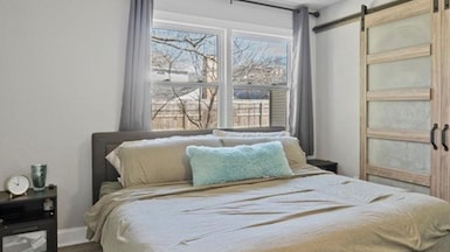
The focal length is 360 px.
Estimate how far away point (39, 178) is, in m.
3.13
